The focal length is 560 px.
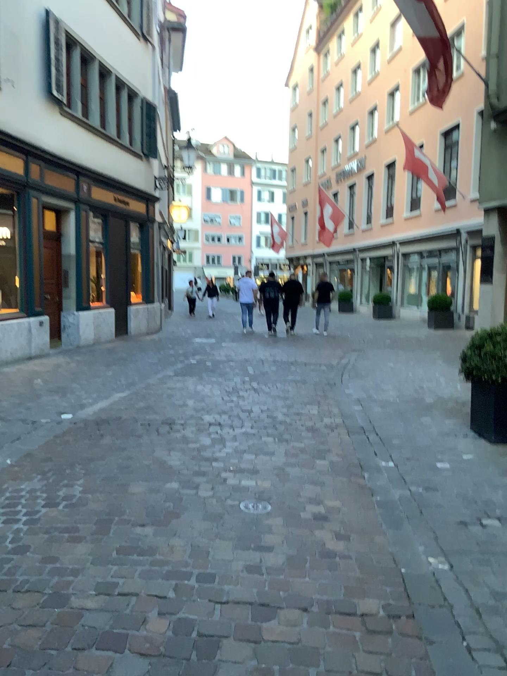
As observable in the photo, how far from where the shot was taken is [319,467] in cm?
409

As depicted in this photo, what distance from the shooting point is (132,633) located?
2043mm

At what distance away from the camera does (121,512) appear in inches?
124

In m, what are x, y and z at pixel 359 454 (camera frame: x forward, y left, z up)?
(4.45, -0.84, -0.98)

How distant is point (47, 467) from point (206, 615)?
2245 millimetres

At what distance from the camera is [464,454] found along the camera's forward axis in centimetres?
448

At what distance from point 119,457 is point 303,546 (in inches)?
74.6

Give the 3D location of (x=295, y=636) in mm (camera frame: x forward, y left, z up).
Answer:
(2057, -158, -1118)

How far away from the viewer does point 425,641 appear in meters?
2.11

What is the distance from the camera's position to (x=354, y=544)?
2867 mm

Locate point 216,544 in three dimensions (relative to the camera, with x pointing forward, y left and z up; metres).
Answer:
(2.80, 0.18, -1.06)

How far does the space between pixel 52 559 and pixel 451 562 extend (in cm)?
191

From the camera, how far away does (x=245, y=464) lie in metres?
4.07

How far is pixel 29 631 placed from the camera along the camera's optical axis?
2070mm

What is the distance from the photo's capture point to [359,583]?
2.48 meters
